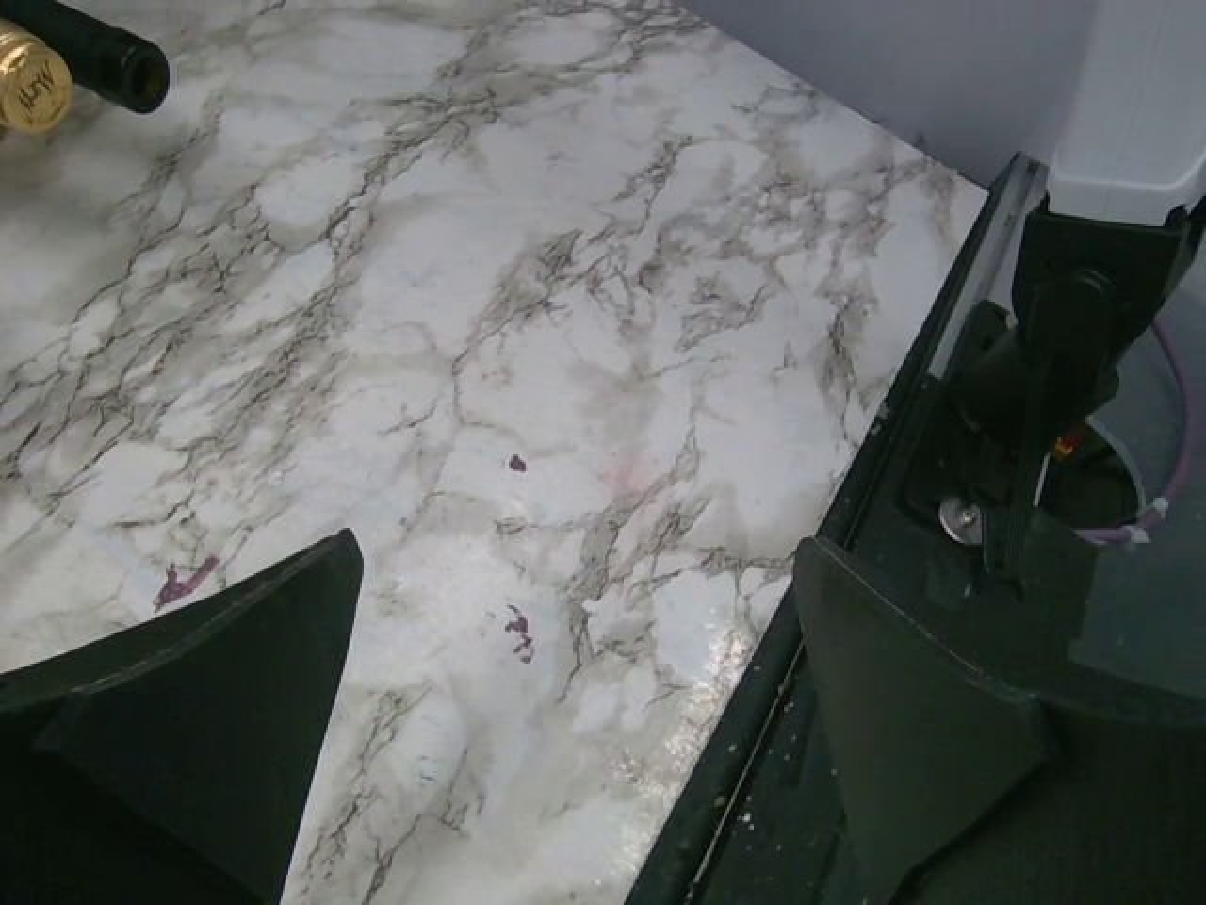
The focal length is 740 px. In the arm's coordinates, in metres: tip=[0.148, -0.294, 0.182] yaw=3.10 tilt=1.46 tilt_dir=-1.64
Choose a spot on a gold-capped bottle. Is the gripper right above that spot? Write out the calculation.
Gold-capped bottle: at (34, 76)
Going straight down, the gripper lands at: (485, 745)
Gap right in the picture ≈ -0.169 m
Gap up in the picture ≈ 0.157 m
Picture right, in the arm's axes = (cos(yaw), sin(yaw)) = (cos(3.10), sin(3.10)) = (-0.999, 0.042)
Picture up, in the arm's axes = (-sin(yaw), cos(yaw)) = (-0.042, -0.999)
Move = gap right * picture right + gap up * picture up = -0.169 * (-0.999, 0.042) + 0.157 * (-0.042, -0.999) = (0.162, -0.164) m
Target = tip + move = (0.148, -0.294) + (0.162, -0.164) = (0.310, -0.458) m
Distance to move = sqrt(0.162^2 + (-0.164)^2) = 0.231 m
Lined up (within 0.02 m)? 0.231 >= 0.02, so no
